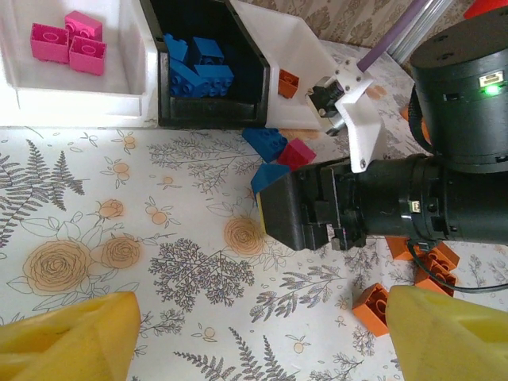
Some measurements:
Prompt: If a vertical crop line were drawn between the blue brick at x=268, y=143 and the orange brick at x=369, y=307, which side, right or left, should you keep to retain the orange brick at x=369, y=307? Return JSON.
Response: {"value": "right"}

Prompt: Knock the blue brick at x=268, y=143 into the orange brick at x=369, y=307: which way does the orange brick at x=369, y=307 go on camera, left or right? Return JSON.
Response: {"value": "right"}

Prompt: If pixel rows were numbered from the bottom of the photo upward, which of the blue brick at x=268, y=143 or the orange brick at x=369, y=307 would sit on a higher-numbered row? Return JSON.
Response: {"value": "the blue brick"}

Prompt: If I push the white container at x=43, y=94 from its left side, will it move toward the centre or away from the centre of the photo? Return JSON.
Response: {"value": "toward the centre"}

